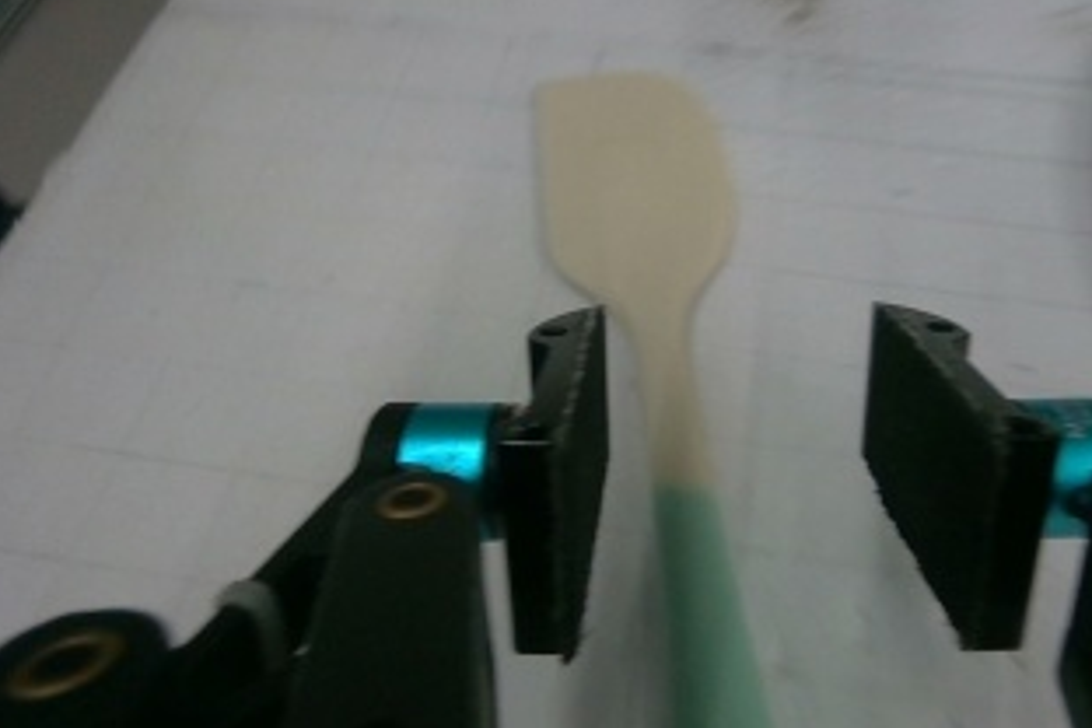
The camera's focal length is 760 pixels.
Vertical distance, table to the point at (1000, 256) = 0.0cm
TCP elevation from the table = 3.4cm
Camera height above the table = 13.7cm
